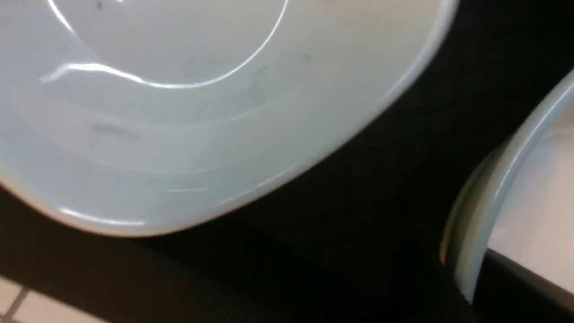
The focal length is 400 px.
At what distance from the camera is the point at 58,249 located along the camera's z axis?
0.325 feet

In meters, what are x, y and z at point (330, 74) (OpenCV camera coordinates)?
(0.011, -0.024, 0.105)

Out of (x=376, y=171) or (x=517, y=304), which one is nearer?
(x=517, y=304)

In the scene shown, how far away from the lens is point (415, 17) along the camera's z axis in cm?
9.7

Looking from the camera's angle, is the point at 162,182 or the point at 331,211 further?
the point at 331,211

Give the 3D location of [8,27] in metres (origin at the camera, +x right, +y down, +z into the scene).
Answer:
(-0.065, -0.032, 0.094)

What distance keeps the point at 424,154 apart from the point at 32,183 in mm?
113

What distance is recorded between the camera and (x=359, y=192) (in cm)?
13.6

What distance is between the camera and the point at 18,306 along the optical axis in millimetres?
121

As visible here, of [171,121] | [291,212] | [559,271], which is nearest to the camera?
[171,121]

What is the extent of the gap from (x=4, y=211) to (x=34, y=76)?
3.2 centimetres

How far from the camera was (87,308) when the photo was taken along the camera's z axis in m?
0.10

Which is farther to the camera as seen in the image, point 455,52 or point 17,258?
point 455,52

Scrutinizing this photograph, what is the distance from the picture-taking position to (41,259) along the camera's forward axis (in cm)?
9.9

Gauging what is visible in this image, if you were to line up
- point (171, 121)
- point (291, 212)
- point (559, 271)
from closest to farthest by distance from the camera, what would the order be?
point (171, 121) < point (291, 212) < point (559, 271)

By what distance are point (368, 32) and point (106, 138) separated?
70mm

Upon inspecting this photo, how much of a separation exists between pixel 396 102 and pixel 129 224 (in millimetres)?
86

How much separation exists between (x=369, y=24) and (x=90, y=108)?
0.239 feet

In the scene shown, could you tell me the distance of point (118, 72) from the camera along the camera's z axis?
4.20 inches

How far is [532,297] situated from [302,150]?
0.06 metres

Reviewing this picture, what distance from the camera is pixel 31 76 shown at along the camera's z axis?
9.6 centimetres

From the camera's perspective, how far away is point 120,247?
0.10m

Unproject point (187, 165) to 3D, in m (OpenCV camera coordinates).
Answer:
(-0.026, 0.000, 0.103)
